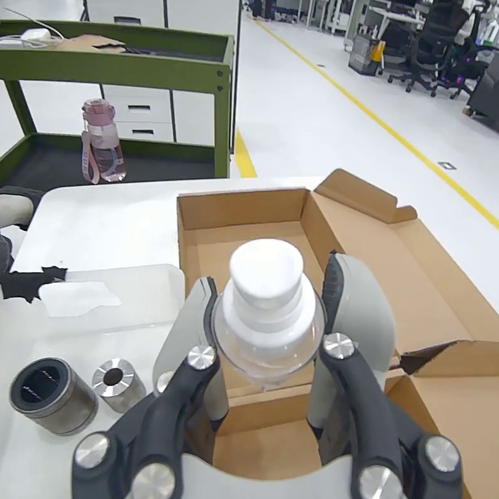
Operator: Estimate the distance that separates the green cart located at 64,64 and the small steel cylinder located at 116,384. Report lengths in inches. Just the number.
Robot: 24.3
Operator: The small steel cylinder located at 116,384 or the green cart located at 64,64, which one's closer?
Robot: small steel cylinder
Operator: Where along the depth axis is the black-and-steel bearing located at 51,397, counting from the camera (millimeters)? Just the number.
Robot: 251
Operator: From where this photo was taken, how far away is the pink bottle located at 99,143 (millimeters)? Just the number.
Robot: 831
